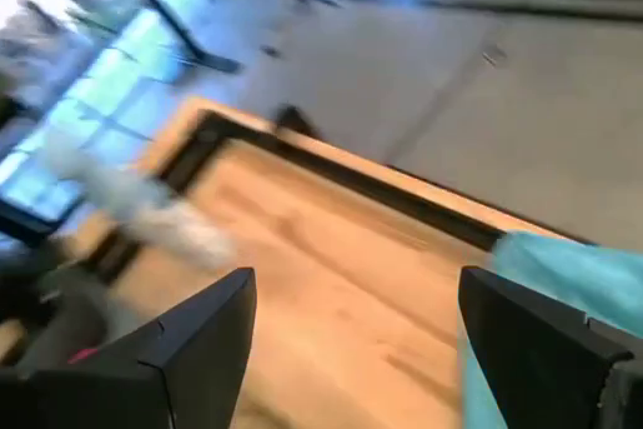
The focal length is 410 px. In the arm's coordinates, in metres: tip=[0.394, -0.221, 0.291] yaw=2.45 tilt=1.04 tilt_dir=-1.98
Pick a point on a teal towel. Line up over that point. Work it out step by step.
Teal towel: at (617, 289)
Going straight down, the gripper lands at: (493, 427)
Gap right in the picture ≈ 0.113 m
Gap up in the picture ≈ 0.080 m
Picture right, in the arm's axes = (cos(yaw), sin(yaw)) = (cos(2.45), sin(2.45)) = (-0.770, 0.638)
Picture up, in the arm's axes = (-sin(yaw), cos(yaw)) = (-0.638, -0.770)
Move = gap right × picture right + gap up × picture up = 0.113 × (-0.770, 0.638) + 0.080 × (-0.638, -0.770) = (-0.138, 0.010) m
Target = tip + move = (0.394, -0.221) + (-0.138, 0.010) = (0.256, -0.211) m
Length of the move = √((-0.138)² + 0.010²) = 0.138 m
Lined up already (within 0.02 m)? 0.138 ≥ 0.02, so no
